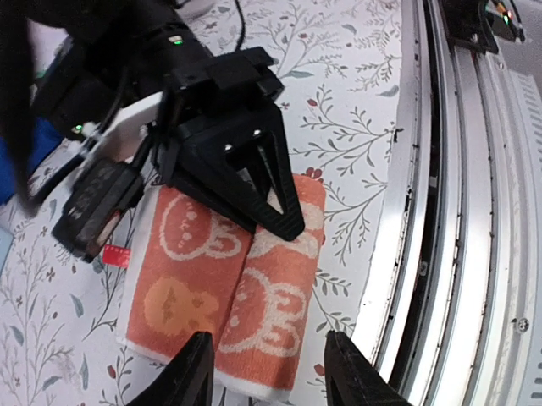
What is the Euclidean distance between the surface at 96,367 and the roll @ 271,309 (centimetres)? 16.5 centimetres.
What's the camera depth reading for the roll @ 271,309 (centimetres)? 13.5 centimetres.
What's the depth of the surface at 96,367 in this frame (centimetres)? 17.5 centimetres.
How far is the surface at 501,304 from where the picture was taken (centimetres)? 14.5 centimetres.
If I'm looking through this camera, how far away is the surface at 223,111 (centimetres)? 14.9 centimetres.
Depth of the surface at 168,339 from the viewer (centimetres)? 16.7 centimetres.
Guess how far the surface at 345,139 is from the lens. In centimetres, please. 22.6 centimetres.
What's the depth to the surface at 270,230 (centimetres)? 15.9 centimetres.
